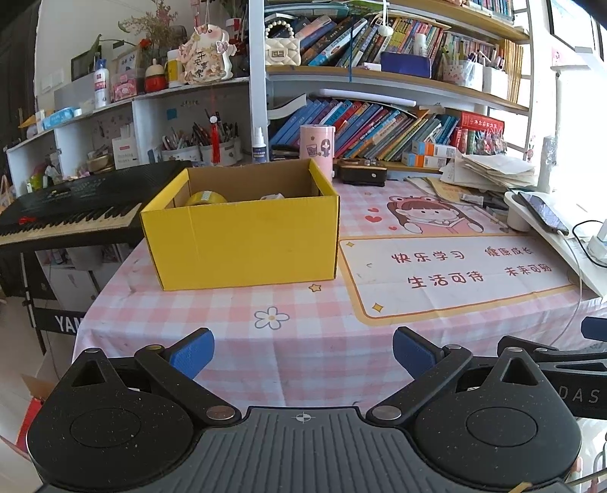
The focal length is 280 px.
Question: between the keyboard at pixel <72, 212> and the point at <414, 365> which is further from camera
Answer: The keyboard at pixel <72, 212>.

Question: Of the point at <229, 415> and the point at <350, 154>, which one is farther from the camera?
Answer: The point at <350, 154>.

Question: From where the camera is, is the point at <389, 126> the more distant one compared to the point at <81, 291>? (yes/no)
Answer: No.

